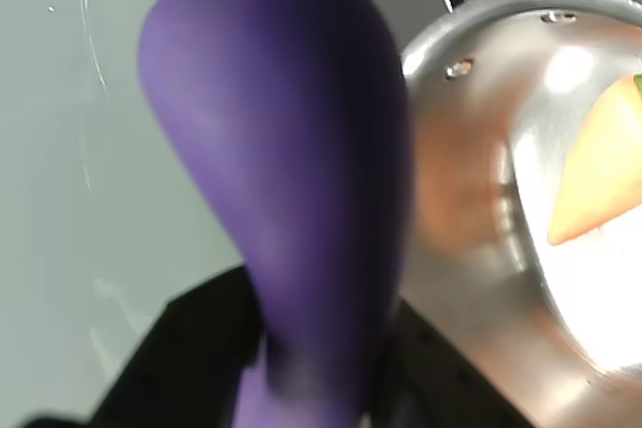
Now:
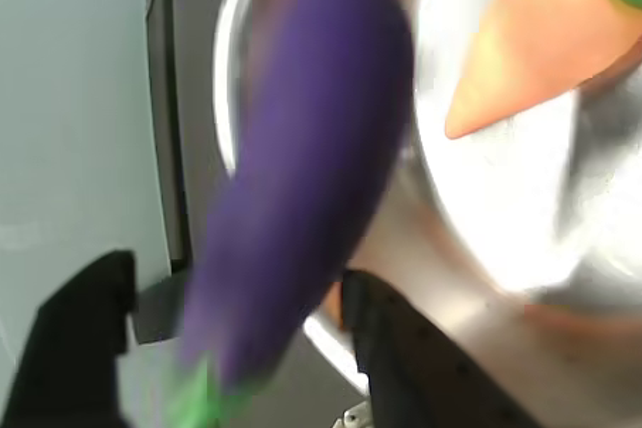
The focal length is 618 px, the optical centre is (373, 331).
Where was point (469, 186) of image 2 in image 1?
[570, 284]
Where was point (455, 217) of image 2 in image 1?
[560, 310]
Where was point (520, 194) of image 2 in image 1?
[611, 290]
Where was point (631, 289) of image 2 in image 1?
out of view
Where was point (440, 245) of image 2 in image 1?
[549, 334]
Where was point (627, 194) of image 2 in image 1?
out of view
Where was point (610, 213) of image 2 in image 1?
out of view
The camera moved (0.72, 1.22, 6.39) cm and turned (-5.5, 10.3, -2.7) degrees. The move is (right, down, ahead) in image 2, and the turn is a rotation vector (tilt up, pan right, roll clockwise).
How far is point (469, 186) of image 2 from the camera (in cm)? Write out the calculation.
Match in image 1: (570, 284)
Lens distortion: too large to triangulate
Estimated depth: about 27.1 cm
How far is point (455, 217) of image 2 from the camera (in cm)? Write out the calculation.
Match in image 1: (560, 310)
Lens distortion: too large to triangulate
Estimated depth: about 28.1 cm
